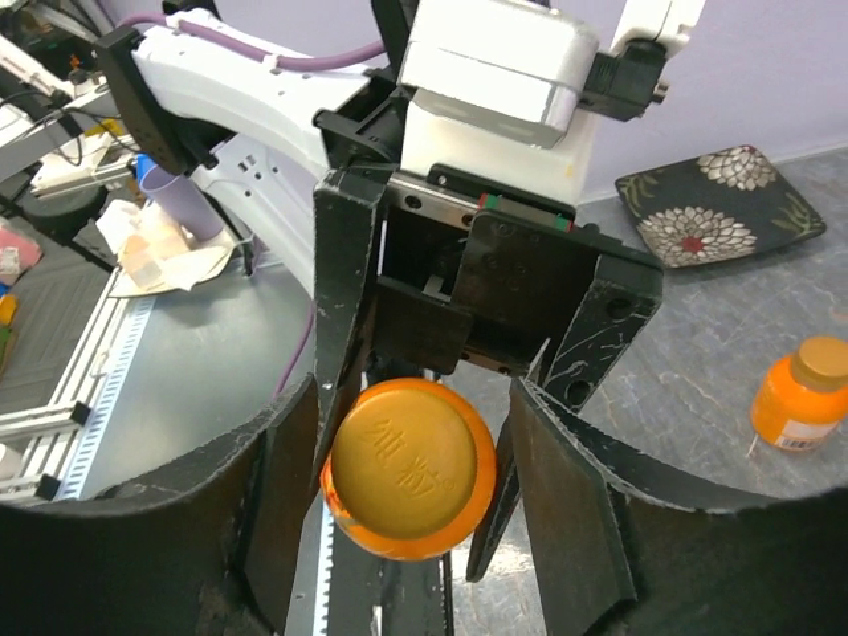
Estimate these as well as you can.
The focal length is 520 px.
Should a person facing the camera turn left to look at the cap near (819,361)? yes
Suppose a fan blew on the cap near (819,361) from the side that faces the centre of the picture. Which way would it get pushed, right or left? right
